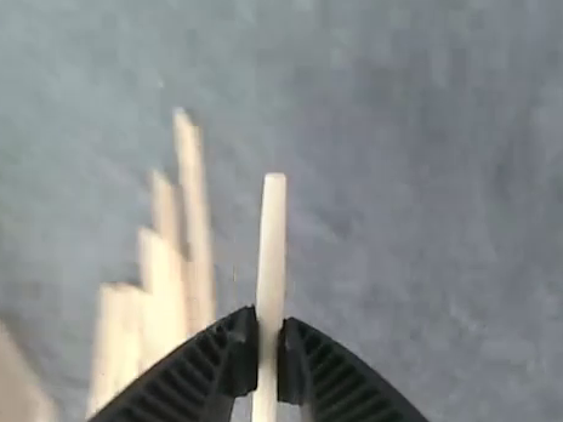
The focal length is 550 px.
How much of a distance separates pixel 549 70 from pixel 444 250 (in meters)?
0.069

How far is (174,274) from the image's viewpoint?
228 millimetres

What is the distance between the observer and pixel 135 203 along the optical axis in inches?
9.26

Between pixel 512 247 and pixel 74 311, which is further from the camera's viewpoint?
pixel 74 311

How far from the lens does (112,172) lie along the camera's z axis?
9.38 inches

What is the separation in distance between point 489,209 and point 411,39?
0.066 meters

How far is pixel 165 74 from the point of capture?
230 millimetres

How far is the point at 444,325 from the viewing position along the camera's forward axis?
198mm

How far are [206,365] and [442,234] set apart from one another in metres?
0.117

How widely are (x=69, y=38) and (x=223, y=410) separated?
19.6 cm

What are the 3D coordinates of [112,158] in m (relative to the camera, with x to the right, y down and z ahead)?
(-0.072, -0.022, 0.238)

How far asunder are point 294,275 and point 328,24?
0.314 feet

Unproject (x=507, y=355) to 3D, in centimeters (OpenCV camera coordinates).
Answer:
(8.0, 5.1, 19.1)

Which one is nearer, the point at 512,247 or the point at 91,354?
the point at 512,247

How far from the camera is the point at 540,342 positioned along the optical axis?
188 mm

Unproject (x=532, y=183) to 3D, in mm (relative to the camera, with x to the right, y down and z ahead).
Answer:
(86, -9, 189)

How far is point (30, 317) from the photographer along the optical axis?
251 millimetres

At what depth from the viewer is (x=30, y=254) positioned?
0.251 m

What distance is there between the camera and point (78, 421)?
244 mm

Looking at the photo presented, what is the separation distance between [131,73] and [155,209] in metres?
0.058
